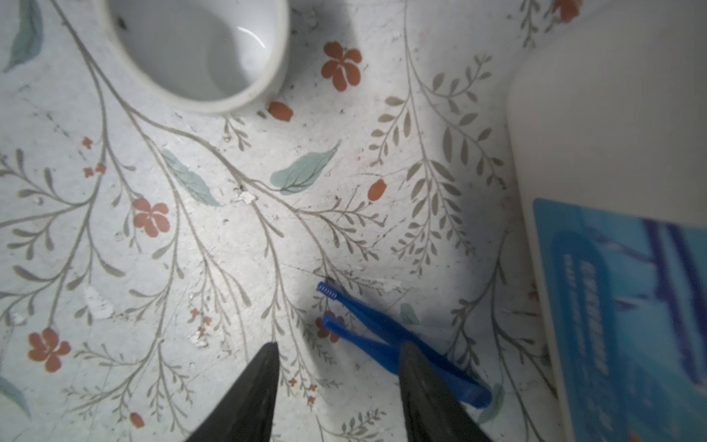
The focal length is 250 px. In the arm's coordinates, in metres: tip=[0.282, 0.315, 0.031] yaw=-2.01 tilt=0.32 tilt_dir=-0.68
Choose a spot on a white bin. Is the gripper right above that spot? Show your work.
White bin: pixel (612, 115)
Spot straight below the gripper: (334, 324)
Error right in the picture ≈ 0.065 m
Error up in the picture ≈ 0.077 m
Picture right, in the arm's axes = (cos(yaw), sin(yaw)) = (cos(-2.01), sin(-2.01)) = (-0.425, -0.905)
Picture up, in the arm's axes = (-sin(yaw), cos(yaw)) = (0.905, -0.425)
Move = error right × picture right + error up × picture up = 0.065 × (-0.425, -0.905) + 0.077 × (0.905, -0.425) = (0.042, -0.092) m
Goal = tip + move = (0.282, 0.315) + (0.042, -0.092) = (0.324, 0.223) m
Distance to move = √(0.042² + (-0.092)²) = 0.101 m
Lined up (within 0.02 m)? 0.101 ≥ 0.02, so no
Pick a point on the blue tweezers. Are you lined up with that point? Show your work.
Blue tweezers: pixel (392, 329)
Spot straight below the gripper: (334, 324)
Error right in the picture ≈ 0.026 m
Error up in the picture ≈ -0.002 m
Picture right, in the arm's axes = (cos(yaw), sin(yaw)) = (cos(-2.01), sin(-2.01)) = (-0.425, -0.905)
Picture up, in the arm's axes = (-sin(yaw), cos(yaw)) = (0.905, -0.425)
Move = error right × picture right + error up × picture up = 0.026 × (-0.425, -0.905) + (-0.002) × (0.905, -0.425) = (-0.013, -0.023) m
Goal = tip + move = (0.282, 0.315) + (-0.013, -0.023) = (0.269, 0.292) m
Distance to move = √((-0.013)² + (-0.023)²) = 0.026 m
Lined up (within 0.02 m)? 0.026 ≥ 0.02, so no
